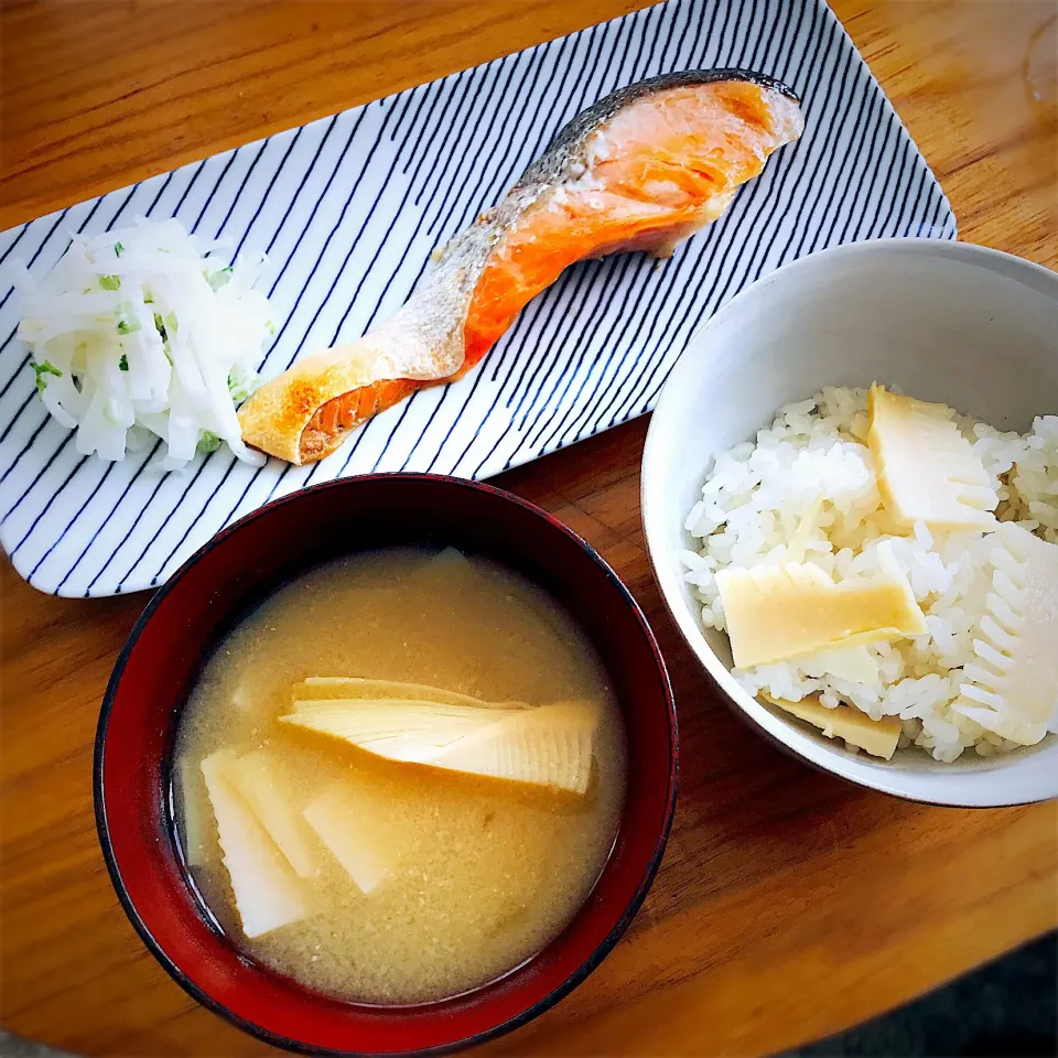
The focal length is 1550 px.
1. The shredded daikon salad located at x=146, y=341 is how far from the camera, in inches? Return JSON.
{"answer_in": 14.8}
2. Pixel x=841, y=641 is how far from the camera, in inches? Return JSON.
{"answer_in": 12.8}
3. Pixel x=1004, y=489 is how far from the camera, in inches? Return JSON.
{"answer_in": 13.9}
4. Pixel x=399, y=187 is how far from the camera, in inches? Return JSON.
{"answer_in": 15.5}
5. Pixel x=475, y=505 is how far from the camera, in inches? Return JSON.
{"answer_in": 12.9}
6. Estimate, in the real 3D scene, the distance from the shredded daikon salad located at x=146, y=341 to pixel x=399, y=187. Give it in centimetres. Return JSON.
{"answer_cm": 7.5}
